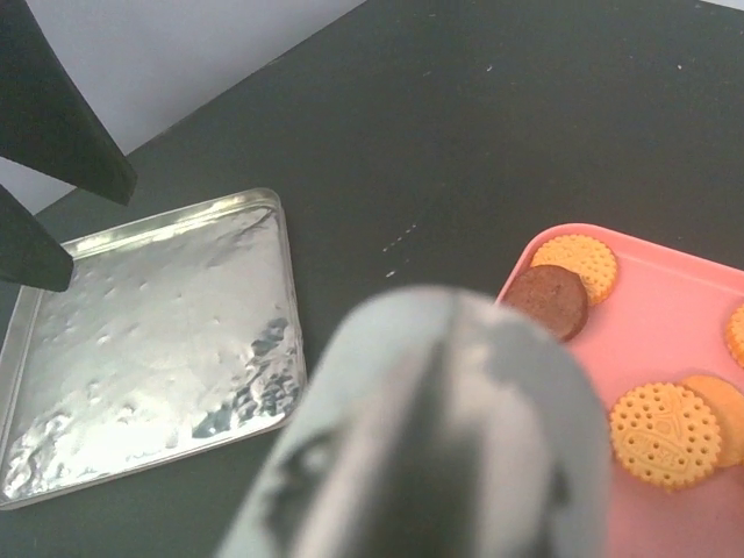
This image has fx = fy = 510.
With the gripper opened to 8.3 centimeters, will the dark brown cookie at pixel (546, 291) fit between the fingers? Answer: Yes
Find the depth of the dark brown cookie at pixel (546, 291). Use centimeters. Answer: 26.6 centimeters
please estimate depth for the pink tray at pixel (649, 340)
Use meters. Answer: 0.268 meters
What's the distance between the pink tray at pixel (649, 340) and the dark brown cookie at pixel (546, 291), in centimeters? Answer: 6.1 centimeters
